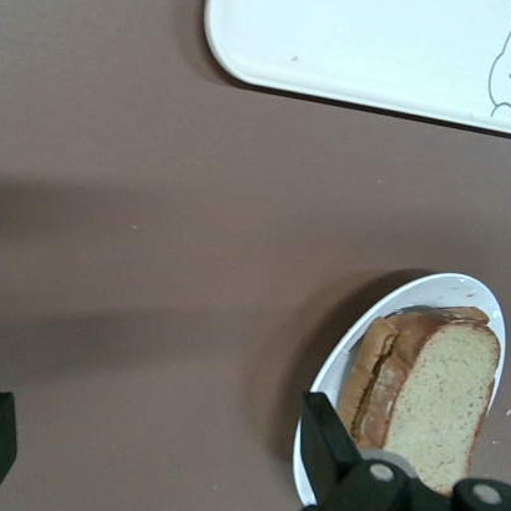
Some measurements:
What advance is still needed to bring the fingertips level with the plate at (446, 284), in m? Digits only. 0.188
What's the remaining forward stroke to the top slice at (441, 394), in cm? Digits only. 16.3
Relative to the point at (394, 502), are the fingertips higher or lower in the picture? Higher
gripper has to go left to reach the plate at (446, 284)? No
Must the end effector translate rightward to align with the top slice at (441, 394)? Yes
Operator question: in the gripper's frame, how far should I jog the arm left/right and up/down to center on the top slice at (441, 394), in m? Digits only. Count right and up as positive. (0.185, -0.074)
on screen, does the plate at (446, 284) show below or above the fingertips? Above
